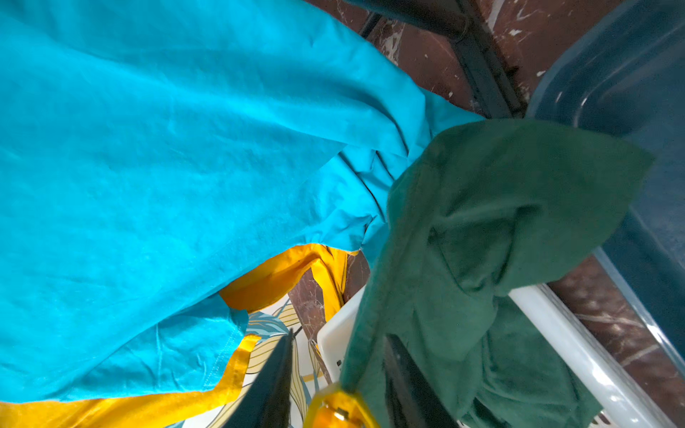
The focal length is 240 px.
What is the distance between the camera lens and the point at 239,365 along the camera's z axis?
0.390 meters

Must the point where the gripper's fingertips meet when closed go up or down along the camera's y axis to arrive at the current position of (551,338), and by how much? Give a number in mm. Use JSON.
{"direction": "down", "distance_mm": 21}

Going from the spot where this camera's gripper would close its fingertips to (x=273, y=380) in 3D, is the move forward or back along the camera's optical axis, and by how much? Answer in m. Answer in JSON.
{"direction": "back", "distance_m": 0.025}

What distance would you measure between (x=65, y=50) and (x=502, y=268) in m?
0.267

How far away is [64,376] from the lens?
239 mm

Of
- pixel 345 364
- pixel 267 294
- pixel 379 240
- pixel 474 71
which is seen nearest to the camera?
pixel 345 364

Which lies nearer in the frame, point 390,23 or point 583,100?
point 583,100

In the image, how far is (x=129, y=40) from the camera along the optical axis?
136mm

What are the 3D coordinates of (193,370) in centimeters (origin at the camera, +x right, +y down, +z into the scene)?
(-18.2, 19.0, 30.6)

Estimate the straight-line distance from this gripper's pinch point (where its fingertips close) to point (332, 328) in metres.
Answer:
0.292

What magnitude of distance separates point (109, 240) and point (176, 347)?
16.8 centimetres

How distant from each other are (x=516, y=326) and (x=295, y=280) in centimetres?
34.7

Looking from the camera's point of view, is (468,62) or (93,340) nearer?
(468,62)

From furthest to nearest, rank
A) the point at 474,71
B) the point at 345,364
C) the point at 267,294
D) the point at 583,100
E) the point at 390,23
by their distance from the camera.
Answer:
the point at 267,294 → the point at 390,23 → the point at 474,71 → the point at 583,100 → the point at 345,364

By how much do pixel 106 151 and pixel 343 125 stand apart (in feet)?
0.639

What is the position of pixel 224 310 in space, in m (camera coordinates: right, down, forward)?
(-0.152, 0.127, 0.327)

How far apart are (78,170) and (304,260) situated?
0.360 m

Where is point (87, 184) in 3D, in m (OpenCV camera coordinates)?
(-0.179, -0.018, 0.173)

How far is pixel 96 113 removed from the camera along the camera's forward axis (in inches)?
6.33

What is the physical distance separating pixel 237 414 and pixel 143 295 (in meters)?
0.253

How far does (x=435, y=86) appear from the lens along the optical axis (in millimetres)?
266

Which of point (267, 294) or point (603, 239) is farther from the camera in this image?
point (267, 294)

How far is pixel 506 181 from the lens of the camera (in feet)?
0.461

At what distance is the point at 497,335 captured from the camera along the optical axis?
0.250 m

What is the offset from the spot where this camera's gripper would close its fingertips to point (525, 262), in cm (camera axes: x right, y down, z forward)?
(10.7, -2.3, 4.1)

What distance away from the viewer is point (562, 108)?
0.169 meters

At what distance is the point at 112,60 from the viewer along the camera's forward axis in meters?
0.136
